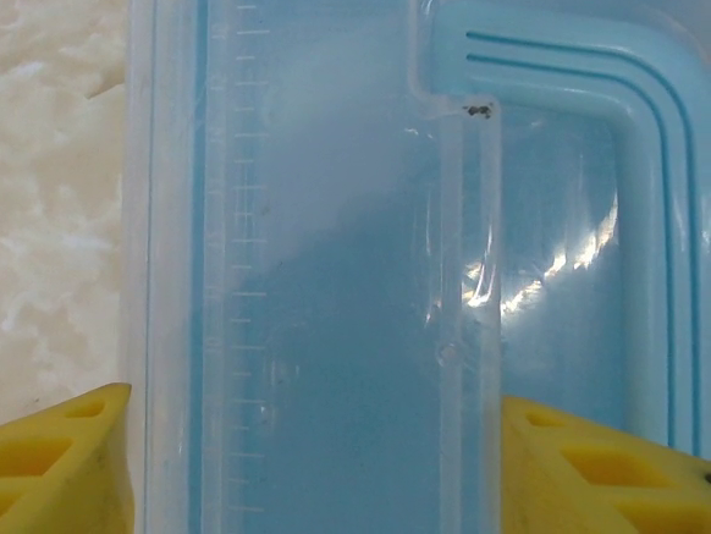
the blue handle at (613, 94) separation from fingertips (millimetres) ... 220
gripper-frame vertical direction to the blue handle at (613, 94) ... up
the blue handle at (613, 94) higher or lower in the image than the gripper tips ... higher
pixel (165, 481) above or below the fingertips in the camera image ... below
